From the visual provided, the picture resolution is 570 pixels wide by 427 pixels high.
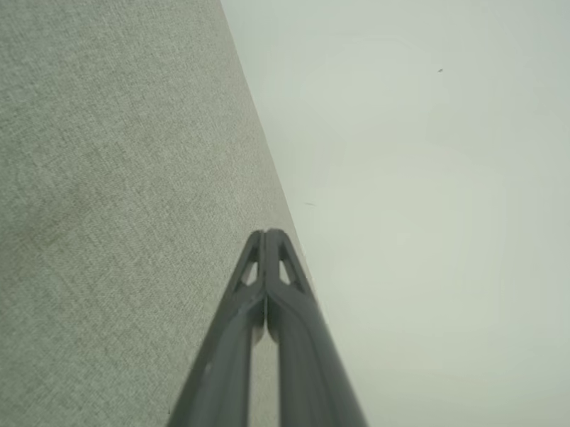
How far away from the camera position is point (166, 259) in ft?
0.745

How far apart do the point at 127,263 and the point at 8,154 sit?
8.2cm

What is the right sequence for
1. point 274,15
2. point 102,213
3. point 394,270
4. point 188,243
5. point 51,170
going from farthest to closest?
point 394,270 → point 274,15 → point 188,243 → point 102,213 → point 51,170

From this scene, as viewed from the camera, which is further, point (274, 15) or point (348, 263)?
point (348, 263)

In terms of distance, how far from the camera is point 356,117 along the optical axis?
55.6 cm

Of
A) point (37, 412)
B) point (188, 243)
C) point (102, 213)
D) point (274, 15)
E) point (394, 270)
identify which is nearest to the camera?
point (37, 412)

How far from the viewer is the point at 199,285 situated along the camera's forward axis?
261mm

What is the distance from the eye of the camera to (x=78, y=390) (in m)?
0.146

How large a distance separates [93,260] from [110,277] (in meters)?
0.015

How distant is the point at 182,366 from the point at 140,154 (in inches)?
5.71

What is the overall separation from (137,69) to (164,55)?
0.162 ft

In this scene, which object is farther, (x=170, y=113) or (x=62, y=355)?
(x=170, y=113)

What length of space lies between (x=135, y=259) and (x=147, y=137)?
0.089 meters

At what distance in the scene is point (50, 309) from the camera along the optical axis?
0.465ft

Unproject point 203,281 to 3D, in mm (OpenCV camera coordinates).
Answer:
(-66, 55, 269)

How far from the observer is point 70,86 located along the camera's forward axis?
177mm

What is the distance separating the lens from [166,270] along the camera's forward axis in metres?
0.226

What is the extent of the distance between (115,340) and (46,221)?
0.071 metres

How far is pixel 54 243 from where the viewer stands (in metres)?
0.149

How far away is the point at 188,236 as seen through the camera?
0.260 metres

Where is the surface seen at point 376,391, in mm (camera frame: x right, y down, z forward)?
(207, 405, 765)

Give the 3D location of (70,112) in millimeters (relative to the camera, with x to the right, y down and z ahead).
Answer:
(-113, -53, 174)

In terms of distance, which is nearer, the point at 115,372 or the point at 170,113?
the point at 115,372
